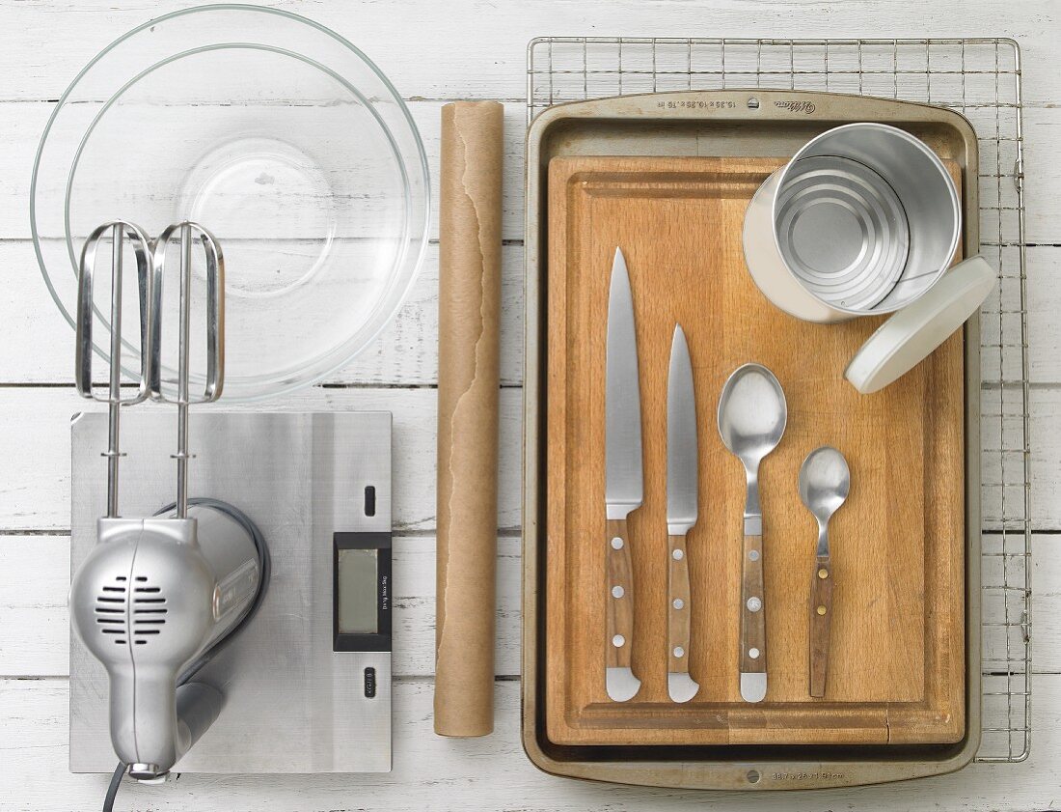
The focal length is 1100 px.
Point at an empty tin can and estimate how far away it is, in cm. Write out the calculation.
Pixel: (852, 225)
Endpoints: (752, 276), (950, 177)
Span in the image = sqrt((950 - 752)^2 + (276 - 177)^2) = 221 px
Real span: about 13.4 cm
Distance = focal length * real span / span in the image = 1100 * 13.4 / 221 = 66.7 cm
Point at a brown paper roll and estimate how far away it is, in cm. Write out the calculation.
Pixel: (469, 416)
Endpoints: (465, 735), (474, 102)
Span in the image = sqrt((474 - 465)^2 + (735 - 102)^2) = 633 px
Real span: about 39.2 cm
Distance = focal length * real span / span in the image = 1100 * 39.2 / 633 = 68.1 cm
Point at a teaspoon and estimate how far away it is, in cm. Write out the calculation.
Pixel: (823, 503)
Endpoints: (818, 694), (825, 446)
Span in the image = sqrt((825 - 818)^2 + (694 - 446)^2) = 248 px
Real span: about 15.4 cm
Distance = focal length * real span / span in the image = 1100 * 15.4 / 248 = 68.3 cm
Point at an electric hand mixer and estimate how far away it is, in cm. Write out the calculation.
Pixel: (176, 547)
Endpoints: (155, 242), (163, 772)
Span in the image = sqrt((163 - 155)^2 + (772 - 242)^2) = 530 px
Real span: about 27.0 cm
Distance = focal length * real span / span in the image = 1100 * 27.0 / 530 = 56.0 cm
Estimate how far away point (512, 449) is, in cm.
70.6
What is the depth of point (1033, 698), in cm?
71.4
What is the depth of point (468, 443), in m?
0.679
